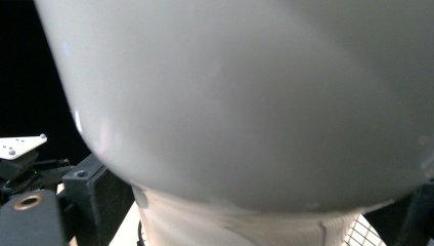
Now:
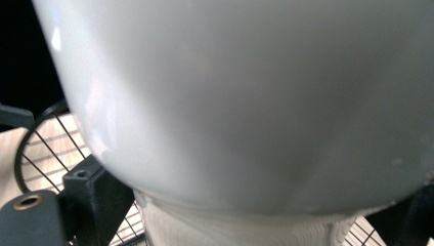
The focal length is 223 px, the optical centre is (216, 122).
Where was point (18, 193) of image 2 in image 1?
hidden
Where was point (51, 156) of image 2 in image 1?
hidden
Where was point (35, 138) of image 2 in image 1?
hidden
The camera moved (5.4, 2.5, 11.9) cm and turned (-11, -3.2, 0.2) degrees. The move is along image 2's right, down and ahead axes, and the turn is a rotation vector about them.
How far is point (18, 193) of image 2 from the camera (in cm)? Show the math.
In image 1: hidden, so can't triangulate
Depth by eye ≈ 27.6 cm
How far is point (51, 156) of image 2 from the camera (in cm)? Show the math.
In image 1: hidden, so can't triangulate
Depth by eye ≈ 32.4 cm
